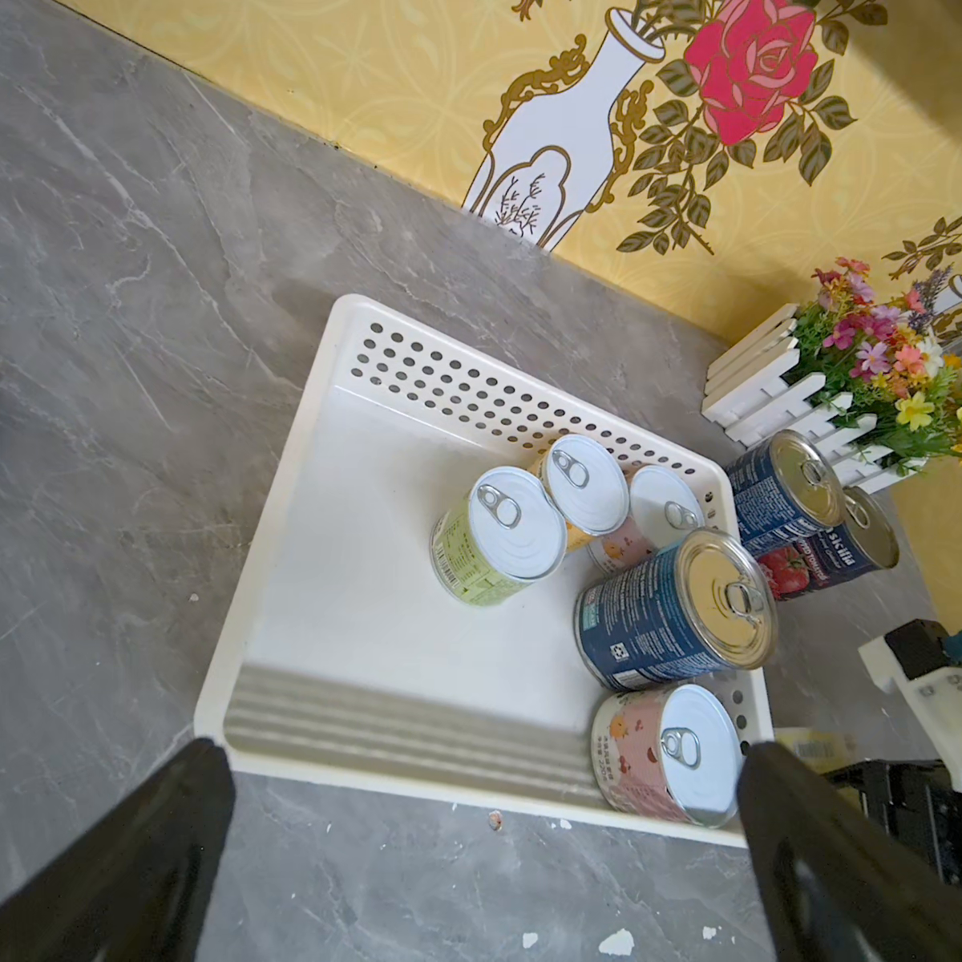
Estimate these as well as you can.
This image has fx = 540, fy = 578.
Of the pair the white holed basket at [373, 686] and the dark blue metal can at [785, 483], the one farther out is the dark blue metal can.
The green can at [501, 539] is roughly 6.6cm across.
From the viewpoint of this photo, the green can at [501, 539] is 34.6cm away.
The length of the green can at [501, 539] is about 9.2cm.
